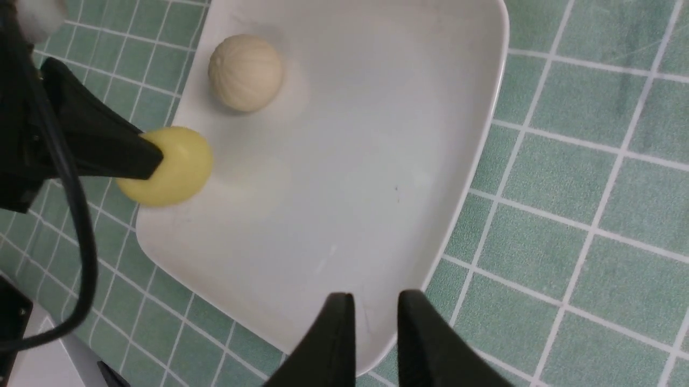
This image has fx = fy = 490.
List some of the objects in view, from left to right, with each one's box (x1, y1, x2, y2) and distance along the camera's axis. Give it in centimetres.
- white tray: [137, 0, 509, 374]; 31.4 cm
- beige round potato: [208, 34, 284, 112]; 32.6 cm

